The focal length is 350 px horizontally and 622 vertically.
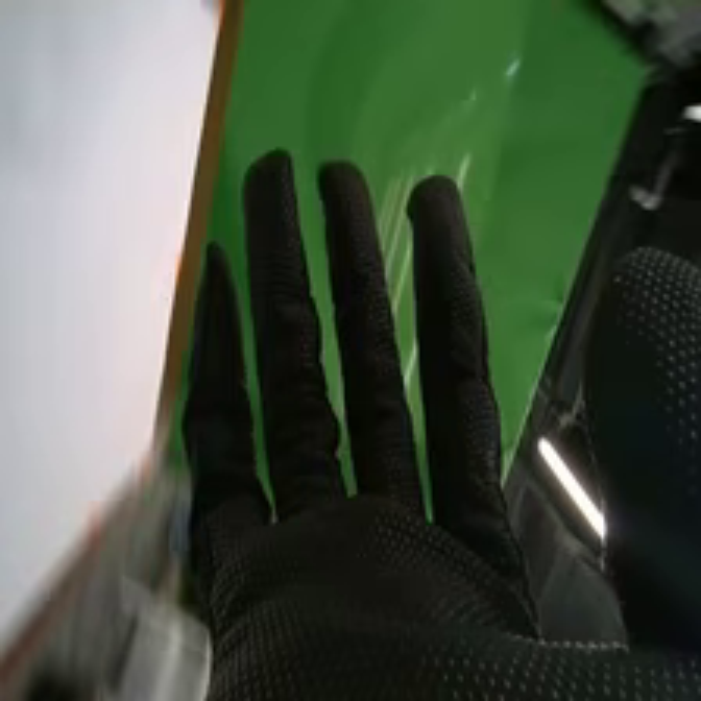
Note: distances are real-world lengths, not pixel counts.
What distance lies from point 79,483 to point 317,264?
105.0 centimetres

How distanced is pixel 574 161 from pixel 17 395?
59.72 inches

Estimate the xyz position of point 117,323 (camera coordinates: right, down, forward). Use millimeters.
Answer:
(-196, -11, 291)

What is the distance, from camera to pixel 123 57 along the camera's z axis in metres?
0.229

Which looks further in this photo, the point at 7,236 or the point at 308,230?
the point at 308,230

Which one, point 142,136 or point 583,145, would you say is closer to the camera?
point 142,136

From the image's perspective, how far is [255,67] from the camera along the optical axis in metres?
1.175

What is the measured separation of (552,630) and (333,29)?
7.931 feet

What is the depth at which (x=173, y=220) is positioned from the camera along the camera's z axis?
1.122 feet

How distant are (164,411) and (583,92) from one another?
1438 mm

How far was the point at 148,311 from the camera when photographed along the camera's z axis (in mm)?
335

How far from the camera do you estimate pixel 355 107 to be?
4.076 ft

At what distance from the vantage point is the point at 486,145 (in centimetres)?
126.1

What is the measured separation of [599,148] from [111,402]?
152.5cm

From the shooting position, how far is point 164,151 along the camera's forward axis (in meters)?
0.299

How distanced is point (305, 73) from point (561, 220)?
98.1 cm

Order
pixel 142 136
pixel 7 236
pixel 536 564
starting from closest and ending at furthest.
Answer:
pixel 7 236 → pixel 142 136 → pixel 536 564

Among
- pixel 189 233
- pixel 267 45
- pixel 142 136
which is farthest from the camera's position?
pixel 267 45

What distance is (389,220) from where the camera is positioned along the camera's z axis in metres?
1.301

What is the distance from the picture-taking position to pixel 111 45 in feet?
0.712

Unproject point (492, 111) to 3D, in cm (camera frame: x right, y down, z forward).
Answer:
(49.3, -47.2, 124.7)

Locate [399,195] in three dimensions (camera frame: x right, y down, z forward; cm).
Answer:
(16.4, -31.2, 129.0)
